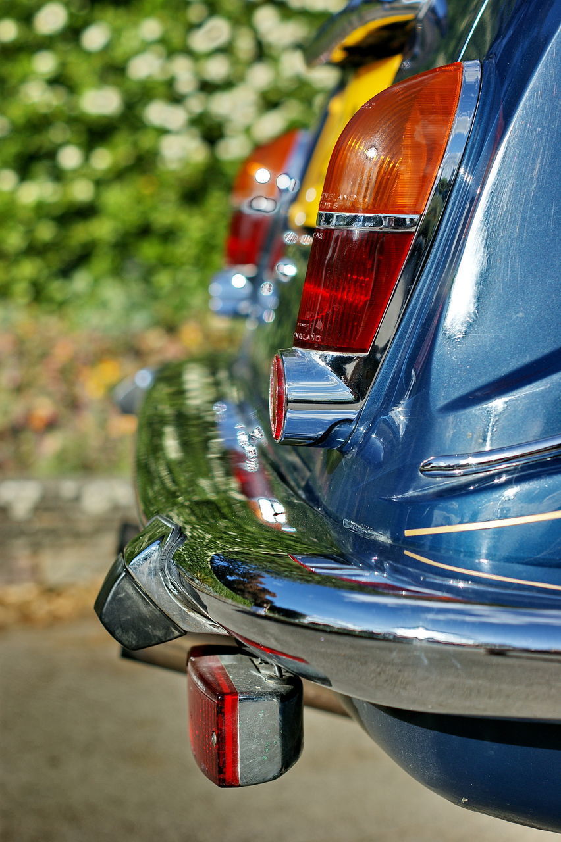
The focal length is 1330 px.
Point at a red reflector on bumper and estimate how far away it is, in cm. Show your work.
Position in the image: (243, 718)
Edge pixels: (202, 647), (266, 779)
Size in pixels = √((266 - 202)² + (779 - 647)²) = 147 px
Actual size ≈ 8.9 cm
Depth = focal length × actual size / size in pixels = 1330 × 8.9 / 147 = 80.5 cm
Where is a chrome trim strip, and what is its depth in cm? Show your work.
Position in the image: (368, 221)
Edge pixels: (317, 220), (418, 222)
Size in pixels = √((418 - 317)² + (222 - 220)²) = 101 px
Actual size ≈ 5.9 cm
Depth = focal length × actual size / size in pixels = 1330 × 5.9 / 101 = 77.7 cm
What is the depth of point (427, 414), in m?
0.767
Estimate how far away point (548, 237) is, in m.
0.753
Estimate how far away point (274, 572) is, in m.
0.742
